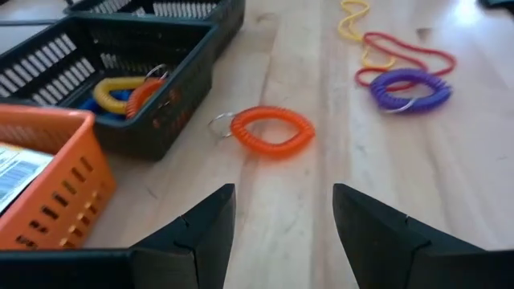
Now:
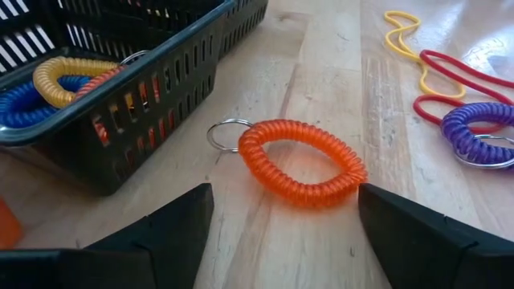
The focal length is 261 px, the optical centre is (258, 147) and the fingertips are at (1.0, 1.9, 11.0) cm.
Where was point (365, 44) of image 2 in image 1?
[324, 33]
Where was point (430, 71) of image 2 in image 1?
[370, 48]
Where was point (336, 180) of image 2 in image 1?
[296, 137]
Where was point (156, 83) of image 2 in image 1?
[179, 88]
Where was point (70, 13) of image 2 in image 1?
[103, 45]
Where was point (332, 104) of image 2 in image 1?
[296, 84]
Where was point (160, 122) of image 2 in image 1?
[182, 112]
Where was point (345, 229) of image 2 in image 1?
[304, 163]
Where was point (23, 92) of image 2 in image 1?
[87, 106]
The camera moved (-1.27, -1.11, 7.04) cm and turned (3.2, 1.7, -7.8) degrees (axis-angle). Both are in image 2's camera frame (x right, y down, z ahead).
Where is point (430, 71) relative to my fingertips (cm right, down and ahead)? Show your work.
In image 1: (370, 48)
Lens distortion: small
With the camera's turn undone = (370, 48) rotated by (-3.2, -1.7, 7.8) degrees = (370, 80)
Shift in x = 370 - 430 = -60 px
Pixels from centre = 370 - 258 = 112 px
Depth = (focal length · move right - pixels from centre · move ahead) / shift = (261 · (-1.27) - 112 · 7.04) / (-60) = (-331.47 - 788.48) / (-60) = -1119.95 / (-60) = 18.7 cm
Right of the camera = (x - centre x) · depth / focal length = (430 - 258) · 18.7 / 261 = 12.3 cm
Down from the camera = (y - centre y) · depth / focal length = (71 - 147) · 18.7 / 261 = -5.4 cm
From the fingertips = (right, down, depth) - fingertips = (12.3, -5.4, 18.7) - (1.0, 1.9, 11.0) = (11.3, -7.3, 7.7) cm
If I closed now, would that point be between the fingertips? no
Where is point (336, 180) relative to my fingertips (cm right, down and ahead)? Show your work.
In image 1: (296, 137)
Lens distortion: small
With the camera's turn undone = (296, 137) rotated by (-3.2, -1.7, 7.8) degrees = (288, 156)
Shift in x = 288 - 336 = -48 px
Pixels from centre = 288 - 258 = 30 px
Depth = (focal length · move right - pixels from centre · move ahead) / shift = (261 · (-1.27) - 30 · 7.04) / (-48) = (-331.47 - 211.2) / (-48) = -542.67 / (-48) = 11.3 cm
Right of the camera = (x - centre x) · depth / focal length = (336 - 258) · 11.3 / 261 = 3.4 cm
Down from the camera = (y - centre y) · depth / focal length = (180 - 147) · 11.3 / 261 = 1.4 cm
From the fingertips = (right, down, depth) - fingertips = (3.4, 1.4, 11.3) - (1.0, 1.9, 11.0) = (2.4, -0.5, 0.3) cm
If I closed now, would that point be between the fingertips? maybe
